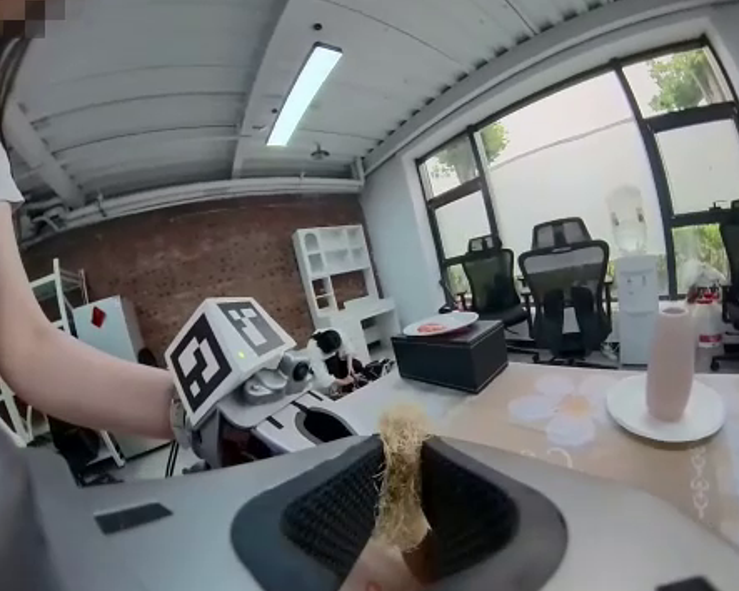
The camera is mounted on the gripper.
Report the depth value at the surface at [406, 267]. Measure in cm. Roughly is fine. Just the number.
346

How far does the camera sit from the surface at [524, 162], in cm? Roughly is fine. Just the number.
216

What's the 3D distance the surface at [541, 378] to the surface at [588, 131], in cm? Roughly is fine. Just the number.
265

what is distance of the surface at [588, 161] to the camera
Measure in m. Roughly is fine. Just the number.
1.65

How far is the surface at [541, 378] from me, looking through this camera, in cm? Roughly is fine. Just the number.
35

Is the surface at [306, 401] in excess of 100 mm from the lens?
Yep.

